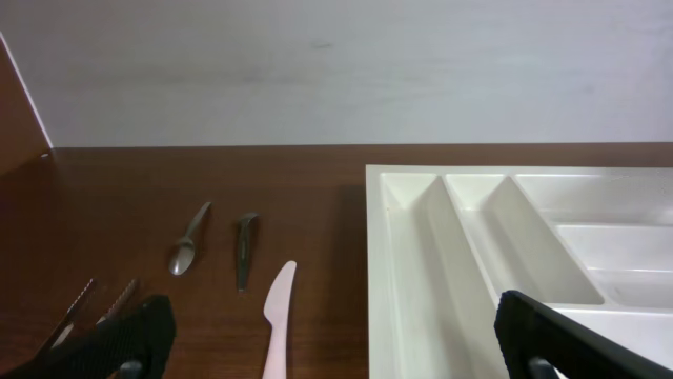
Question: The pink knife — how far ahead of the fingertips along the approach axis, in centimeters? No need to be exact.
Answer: about 16 cm

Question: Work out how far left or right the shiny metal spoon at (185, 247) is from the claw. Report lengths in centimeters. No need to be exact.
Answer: left by 16 cm

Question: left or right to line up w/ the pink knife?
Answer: left

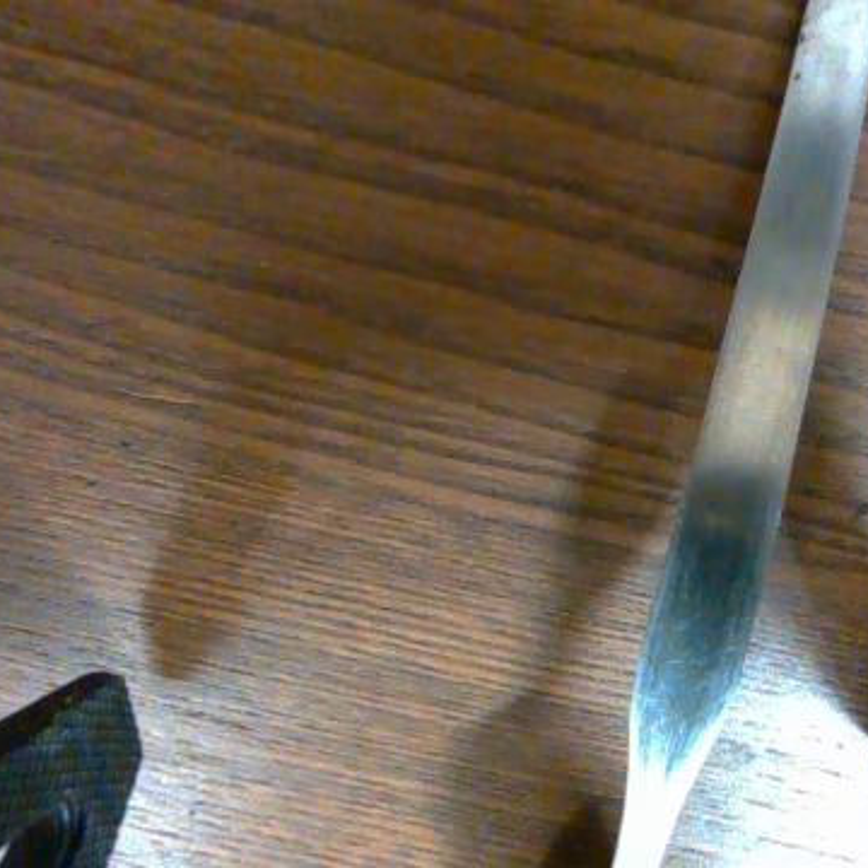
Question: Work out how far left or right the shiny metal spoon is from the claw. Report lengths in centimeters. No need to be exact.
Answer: right by 2 cm

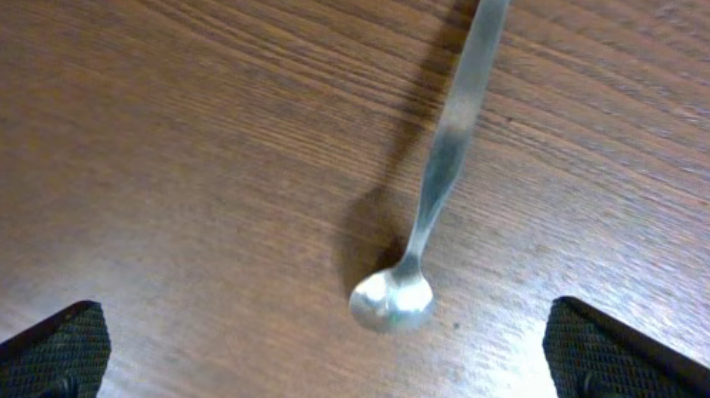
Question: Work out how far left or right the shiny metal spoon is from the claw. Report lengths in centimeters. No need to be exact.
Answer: right by 2 cm

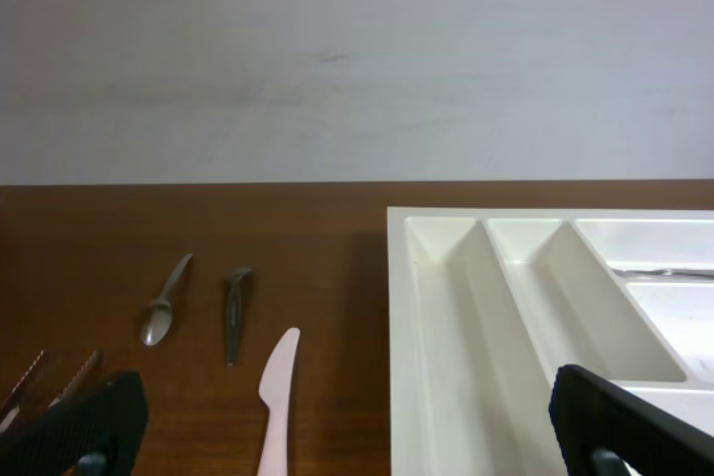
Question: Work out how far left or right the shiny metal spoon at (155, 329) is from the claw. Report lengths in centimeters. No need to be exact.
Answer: left by 16 cm

